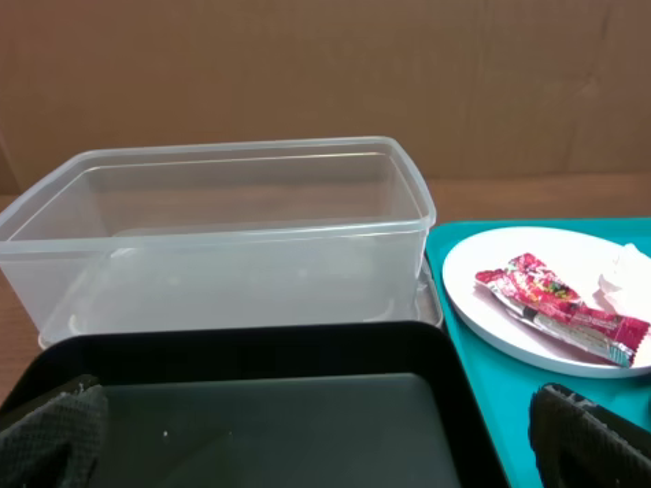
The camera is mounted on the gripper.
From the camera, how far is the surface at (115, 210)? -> 46.6 cm.
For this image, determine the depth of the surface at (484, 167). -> 61.1 cm.
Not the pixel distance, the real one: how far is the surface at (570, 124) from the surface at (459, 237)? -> 26.4 cm.
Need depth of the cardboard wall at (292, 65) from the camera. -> 54.9 cm.
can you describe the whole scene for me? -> an empty clear plastic container sits on a brown surface behind a black tray, with a brown wall at the back. to the right there's a teal tray holding a white plate with shiny pink wrappers and something white and crumpled on it. dark gripper fingers poke in at the bottom left and right.
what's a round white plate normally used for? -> it's normally used for serving or holding food.
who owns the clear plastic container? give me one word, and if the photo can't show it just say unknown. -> unknown
